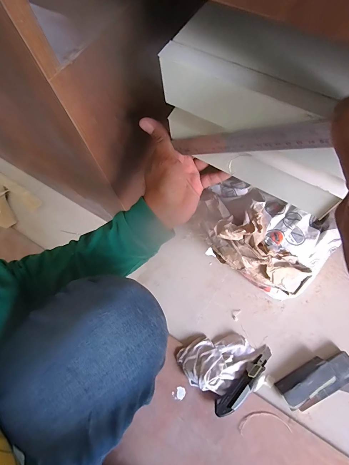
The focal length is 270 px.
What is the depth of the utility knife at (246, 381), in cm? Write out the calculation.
Edge pixels: (271, 353), (215, 414)
Actual size parallel to the image plane: about 17.6 cm
Apparent size = sqrt((271 - 215)^2 + (414 - 353)^2) = 83 px
Distance = focal length * actual size / apparent size = 270 * 17.6 / 83 = 57.3 cm
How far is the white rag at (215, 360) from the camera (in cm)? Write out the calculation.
Edge pixels: (235, 333), (191, 385)
Actual size parallel to the image plane: about 15.0 cm
Apparent size = sqrt((235 - 191)^2 + (385 - 333)^2) = 68 px
Distance = focal length * actual size / apparent size = 270 * 15.0 / 68 = 59.6 cm
